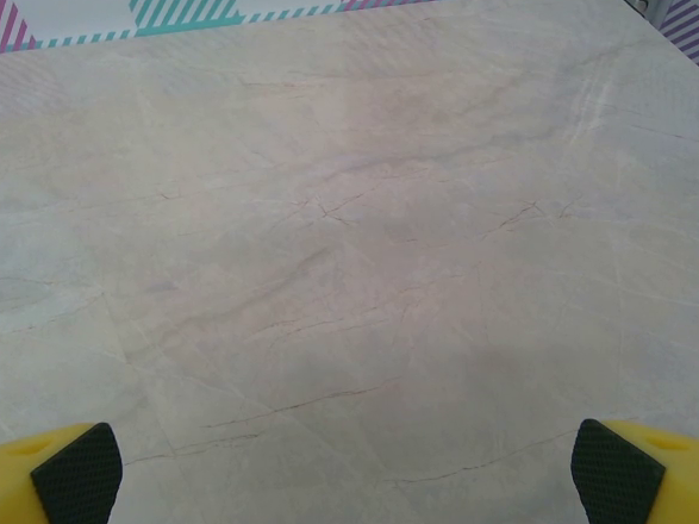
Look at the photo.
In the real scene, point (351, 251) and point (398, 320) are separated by 1.6 inches, point to point.
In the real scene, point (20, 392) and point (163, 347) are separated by 2.2 inches, point to point.
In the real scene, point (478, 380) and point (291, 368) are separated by 2.7 inches, point to point.
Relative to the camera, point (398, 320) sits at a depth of 7.4 inches.
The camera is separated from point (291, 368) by 7.0 inches.
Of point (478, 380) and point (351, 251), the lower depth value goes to point (478, 380).
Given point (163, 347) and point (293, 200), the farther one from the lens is point (293, 200).
